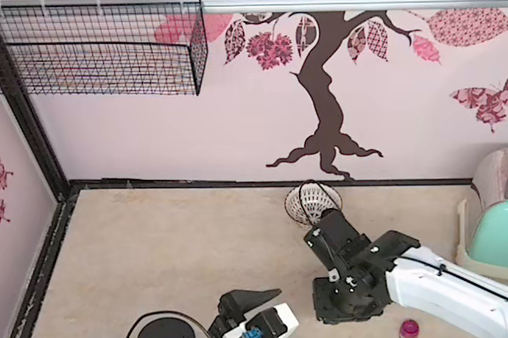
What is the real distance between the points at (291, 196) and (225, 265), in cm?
19.1
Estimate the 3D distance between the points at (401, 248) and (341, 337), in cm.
35.9
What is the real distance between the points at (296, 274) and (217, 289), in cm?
15.0
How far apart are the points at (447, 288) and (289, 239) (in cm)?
55.8
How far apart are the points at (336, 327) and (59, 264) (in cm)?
56.3
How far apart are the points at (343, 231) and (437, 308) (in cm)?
18.0
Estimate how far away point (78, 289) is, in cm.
106.3
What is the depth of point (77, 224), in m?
1.18
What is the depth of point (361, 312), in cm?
81.0
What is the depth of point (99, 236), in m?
1.16
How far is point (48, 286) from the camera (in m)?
1.08
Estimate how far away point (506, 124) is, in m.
1.17
